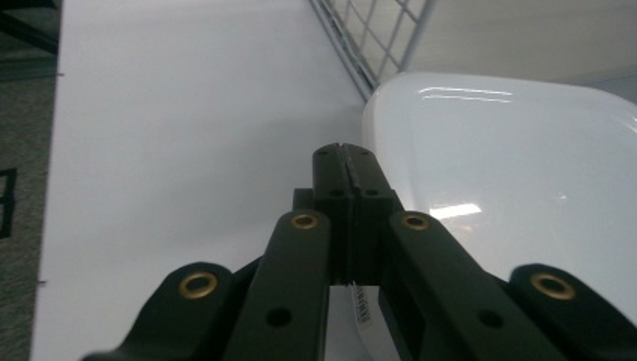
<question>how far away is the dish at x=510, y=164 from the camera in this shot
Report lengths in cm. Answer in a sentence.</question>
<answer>Looking through the camera, the dish at x=510, y=164 is about 18.8 cm away.</answer>
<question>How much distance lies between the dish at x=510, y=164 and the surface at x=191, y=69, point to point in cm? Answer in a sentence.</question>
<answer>A string stretched from the dish at x=510, y=164 to the surface at x=191, y=69 would measure 20.2 cm.</answer>
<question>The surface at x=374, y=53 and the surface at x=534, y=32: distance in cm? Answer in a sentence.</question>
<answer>Measured in 3D, the distance from the surface at x=374, y=53 to the surface at x=534, y=32 is 13.5 cm.</answer>
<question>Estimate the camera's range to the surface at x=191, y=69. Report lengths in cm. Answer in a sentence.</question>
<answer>In camera coordinates, the surface at x=191, y=69 has a depth of 20.6 cm.</answer>
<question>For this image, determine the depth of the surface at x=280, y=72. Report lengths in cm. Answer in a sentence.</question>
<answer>The range from the camera to the surface at x=280, y=72 is 21.5 cm.</answer>
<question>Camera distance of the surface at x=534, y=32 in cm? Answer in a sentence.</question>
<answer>The image puts the surface at x=534, y=32 at a depth of 24.6 cm.</answer>
